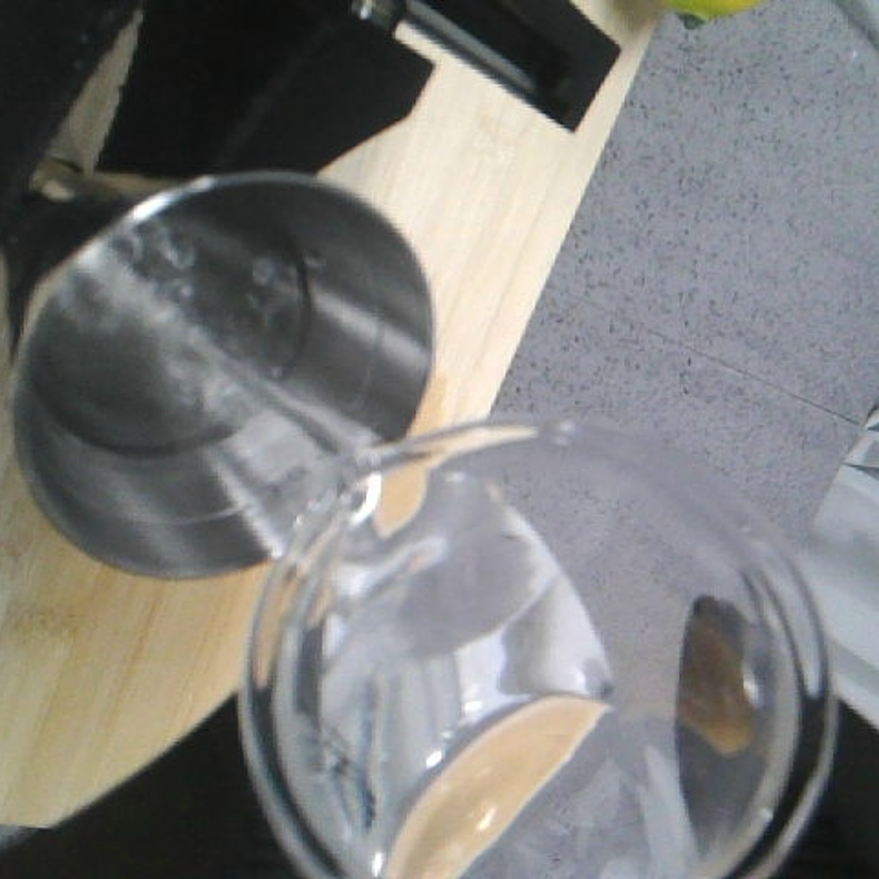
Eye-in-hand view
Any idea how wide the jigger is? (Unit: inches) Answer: 1.7
